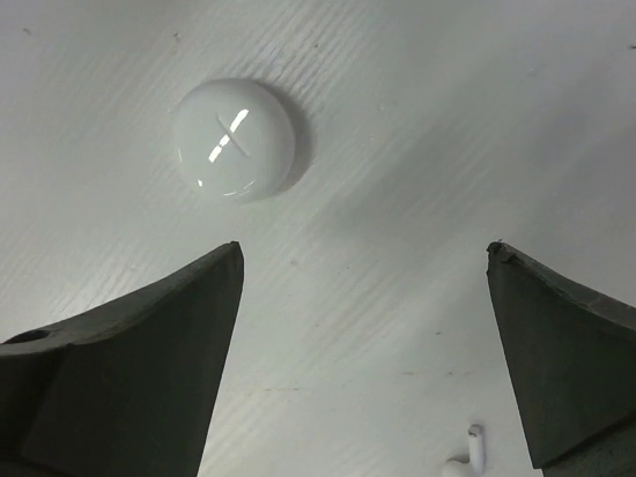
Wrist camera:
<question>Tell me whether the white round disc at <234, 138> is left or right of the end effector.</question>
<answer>I'm going with left.</answer>
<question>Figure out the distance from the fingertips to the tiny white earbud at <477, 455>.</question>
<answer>I'd put it at 12.8 cm.</answer>
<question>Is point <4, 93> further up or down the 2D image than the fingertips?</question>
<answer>In the 2D image, point <4, 93> appears further up.</answer>
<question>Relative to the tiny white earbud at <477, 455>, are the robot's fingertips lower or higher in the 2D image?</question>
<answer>The robot's fingertips are higher in the 2D image.</answer>
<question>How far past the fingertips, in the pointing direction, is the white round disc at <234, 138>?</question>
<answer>The white round disc at <234, 138> is 4.5 cm ahead.</answer>
